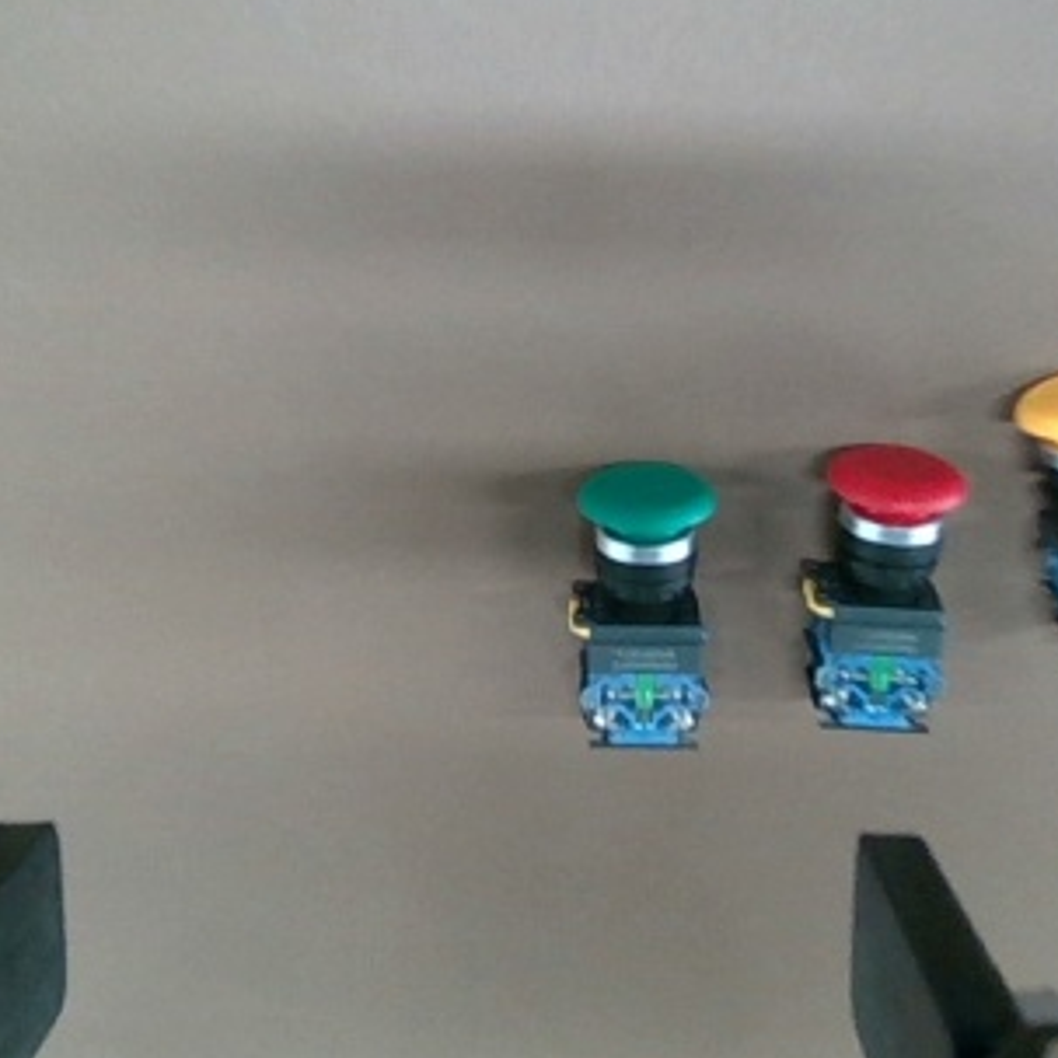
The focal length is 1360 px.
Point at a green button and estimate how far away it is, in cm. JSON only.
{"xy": [640, 501], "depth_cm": 38.0}
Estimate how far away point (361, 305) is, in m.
0.389
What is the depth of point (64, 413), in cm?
40.0
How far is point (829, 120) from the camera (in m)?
0.372
